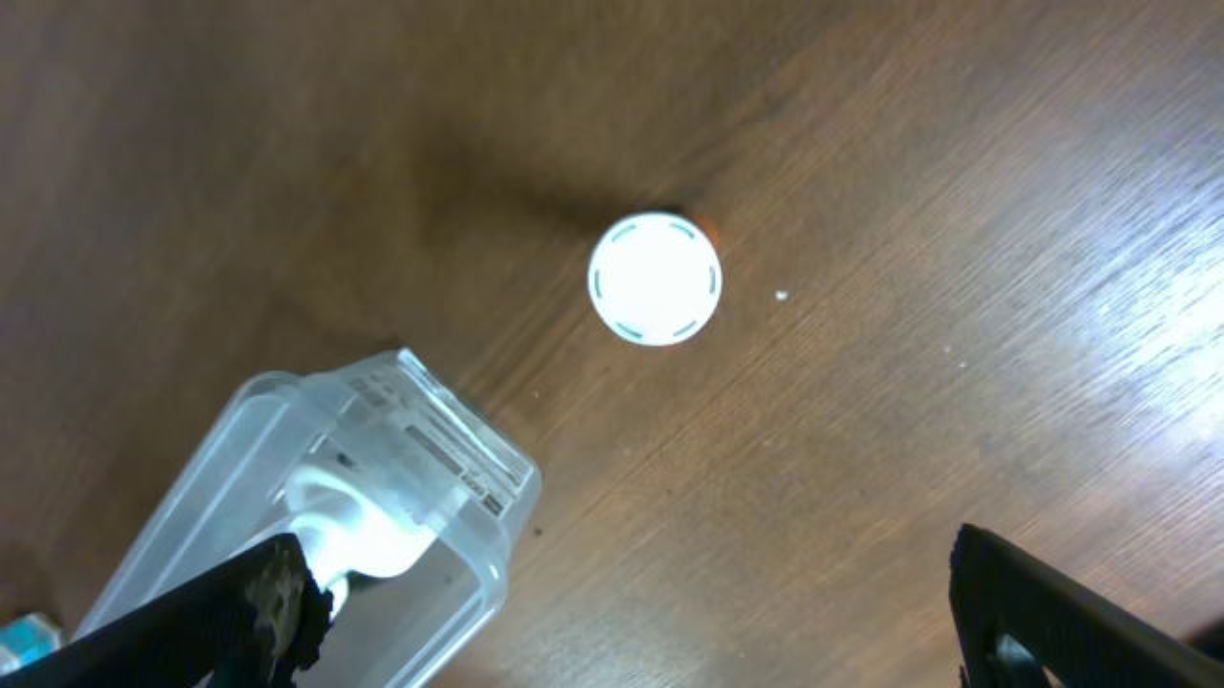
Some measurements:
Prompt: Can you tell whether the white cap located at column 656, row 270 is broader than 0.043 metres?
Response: yes

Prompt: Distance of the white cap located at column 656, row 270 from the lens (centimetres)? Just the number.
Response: 28.3

